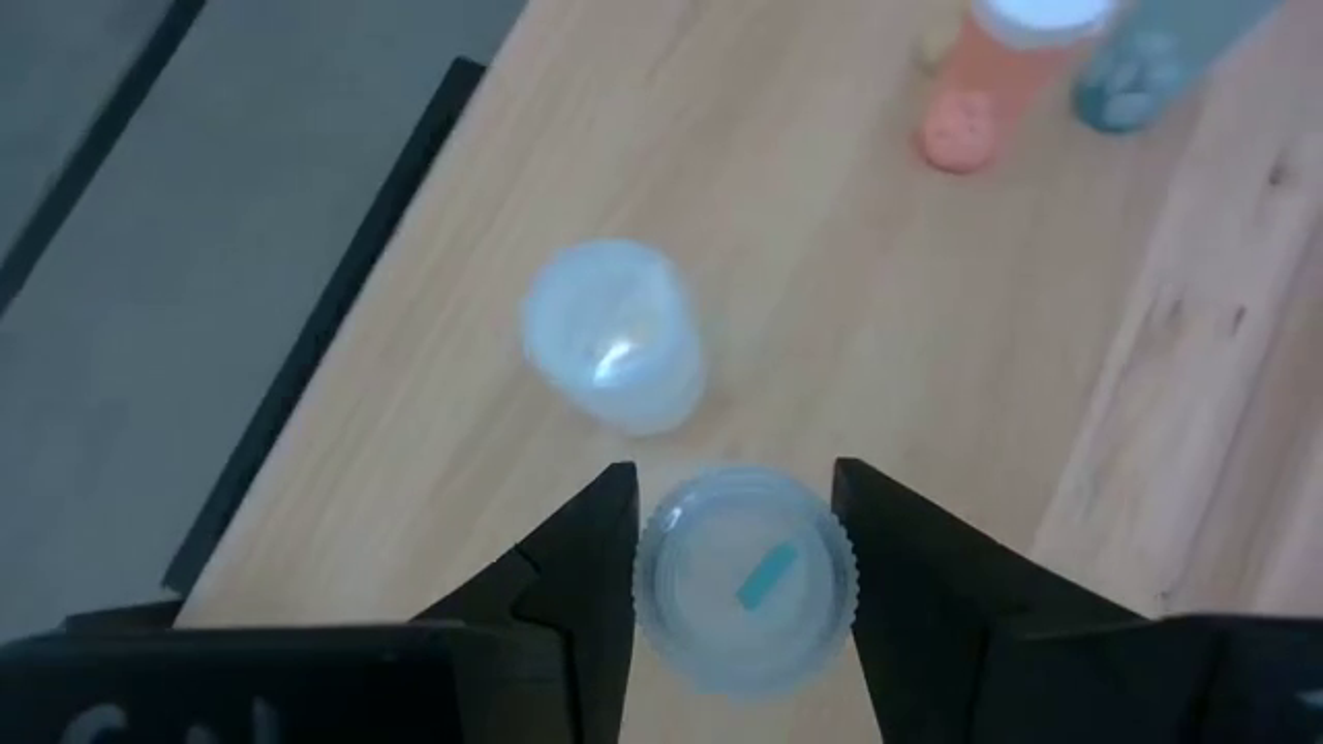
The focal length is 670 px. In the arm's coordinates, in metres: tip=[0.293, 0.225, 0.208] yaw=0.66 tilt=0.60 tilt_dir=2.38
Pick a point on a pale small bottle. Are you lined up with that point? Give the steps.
Pale small bottle: pixel (612, 348)
Spot straight below the gripper: (729, 497)
Error right in the image ≈ -0.021 m
Error up in the image ≈ 0.029 m
Image right, in the arm's axes = (cos(yaw), sin(yaw)) = (cos(0.66), sin(0.66)) = (0.790, 0.613)
Image up, in the arm's axes = (-sin(yaw), cos(yaw)) = (-0.613, 0.790)
Move = error right × image right + error up × image up = -0.021 × (0.790, 0.613) + 0.029 × (-0.613, 0.790) = (-0.034, 0.010) m
Goal = tip + move = (0.293, 0.225) + (-0.034, 0.010) = (0.259, 0.235) m
Length of the move = √((-0.034)² + 0.010²) = 0.035 m
Lined up (within 0.02 m)? 0.035 ≥ 0.02, so no
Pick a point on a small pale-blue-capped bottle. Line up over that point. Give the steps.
Small pale-blue-capped bottle: pixel (1173, 38)
Spot straight below the gripper: (729, 497)
Error right in the image ≈ 0.110 m
Error up in the image ≈ 0.111 m
Image right, in the arm's axes = (cos(yaw), sin(yaw)) = (cos(0.66), sin(0.66)) = (0.790, 0.613)
Image up, in the arm's axes = (-sin(yaw), cos(yaw)) = (-0.613, 0.790)
Move = error right × image right + error up × image up = 0.110 × (0.790, 0.613) + 0.111 × (-0.613, 0.790) = (0.019, 0.155) m
Goal = tip + move = (0.293, 0.225) + (0.019, 0.155) = (0.312, 0.380) m
Length of the move = √(0.019² + 0.155²) = 0.156 m
Lined up already (within 0.02 m)? 0.156 ≥ 0.02, so no
